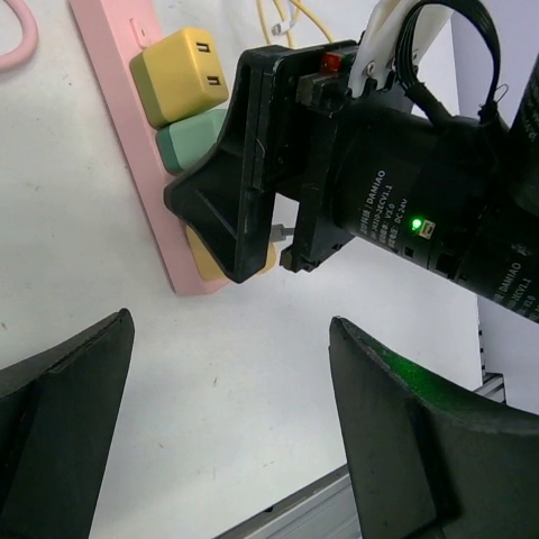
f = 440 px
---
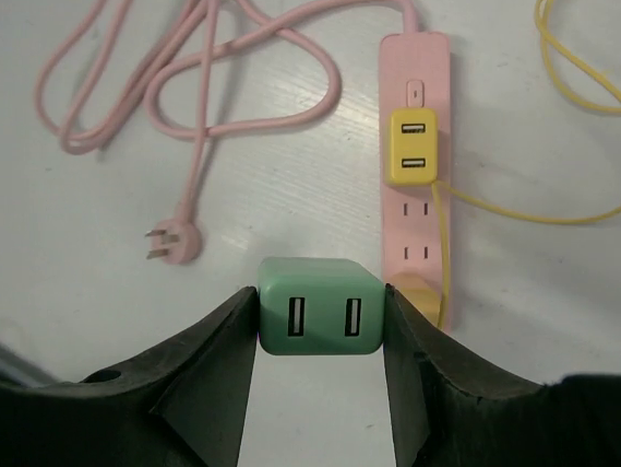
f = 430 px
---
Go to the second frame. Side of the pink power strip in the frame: right.
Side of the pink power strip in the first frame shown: left.
